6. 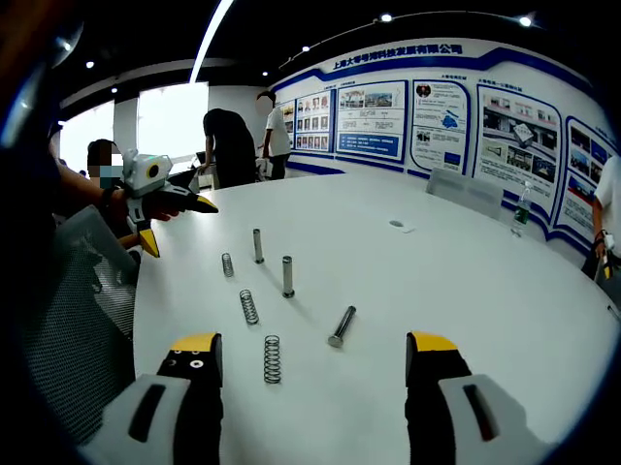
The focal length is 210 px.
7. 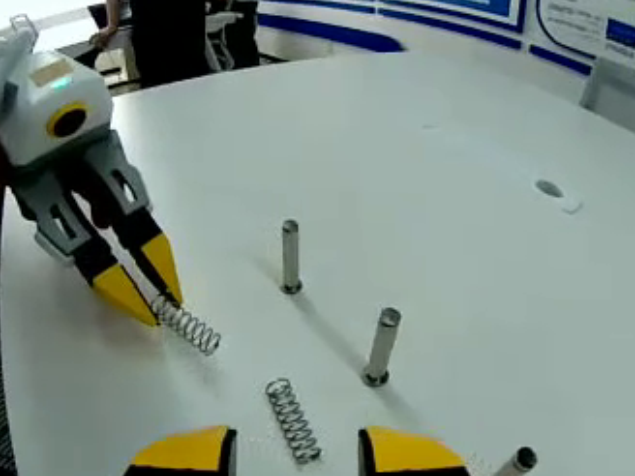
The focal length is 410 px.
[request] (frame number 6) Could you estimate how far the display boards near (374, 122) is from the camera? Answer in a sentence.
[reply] By my estimate, the display boards near (374, 122) are 2.14 meters from the camera.
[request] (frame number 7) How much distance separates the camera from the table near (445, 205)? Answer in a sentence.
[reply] The distance between the lens and the table near (445, 205) is 0.41 meters.
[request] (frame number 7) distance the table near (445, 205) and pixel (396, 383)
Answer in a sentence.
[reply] Taking depth into account, the table near (445, 205) and pixel (396, 383) are 0.23 meters apart.
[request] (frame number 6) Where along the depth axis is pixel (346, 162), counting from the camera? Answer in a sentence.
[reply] Relative to the camera, pixel (346, 162) sits at a depth of 2.71 meters.
